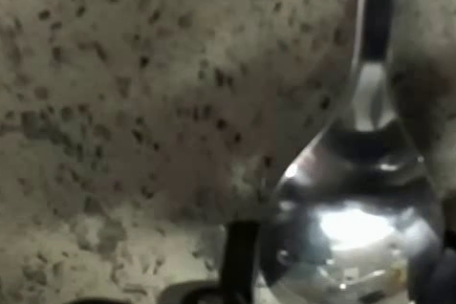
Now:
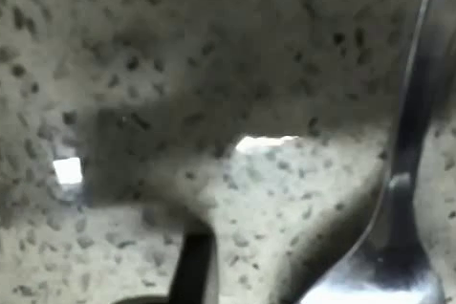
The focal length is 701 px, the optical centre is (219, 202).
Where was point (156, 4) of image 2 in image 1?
[343, 45]
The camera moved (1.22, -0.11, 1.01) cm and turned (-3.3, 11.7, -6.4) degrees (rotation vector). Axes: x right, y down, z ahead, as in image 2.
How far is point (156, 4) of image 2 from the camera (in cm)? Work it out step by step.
Match in image 1: (343, 45)
Lens distortion: small
Without the rotation = (343, 45) rotated by (3.3, -11.7, 6.4) degrees = (218, 12)
Disparity in x = 218 - 156 = 62 px
Pixels from centre = 218 - 219 = -1 px
Depth = (focal length · move right - pixels from centre · move ahead) / disparity = (701 · 1.22 - (-1) · 1.01) / 62 = (855.22 - (-1.01)) / 62 = 856.23 / 62 = 13.8 cm
